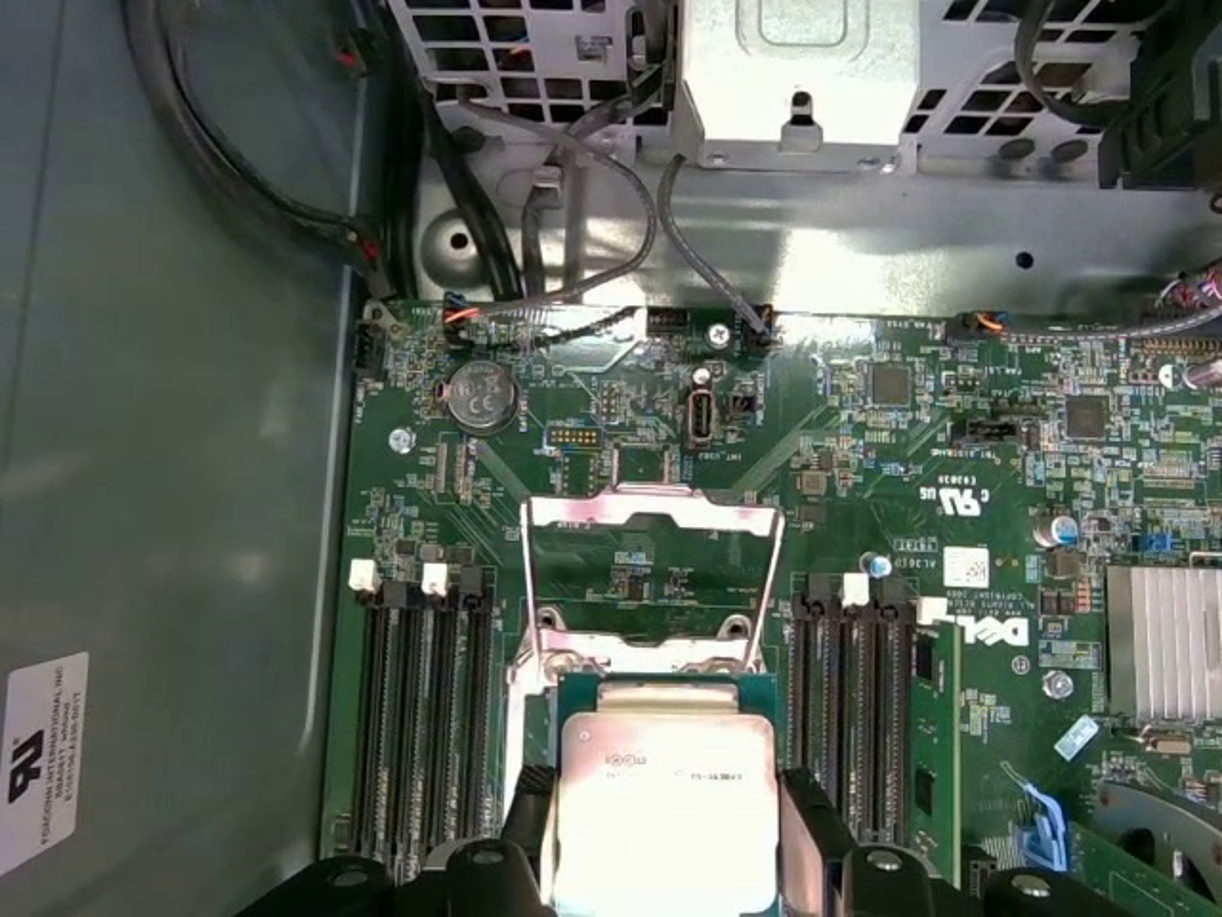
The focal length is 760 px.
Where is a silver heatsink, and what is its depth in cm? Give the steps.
Position in the image: (1165, 640)
Edge pixels: (1164, 566), (1164, 721)
Apparent span = 721 - 566 = 155 px
Actual span ≈ 4.2 cm
Depth = focal length · actual span / apparent span = 760 · 4.2 / 155 = 20.6 cm
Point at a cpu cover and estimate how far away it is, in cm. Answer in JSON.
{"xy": [650, 509], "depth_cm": 17.5}
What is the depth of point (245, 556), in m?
0.176
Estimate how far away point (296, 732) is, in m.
0.207
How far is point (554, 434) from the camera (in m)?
0.228
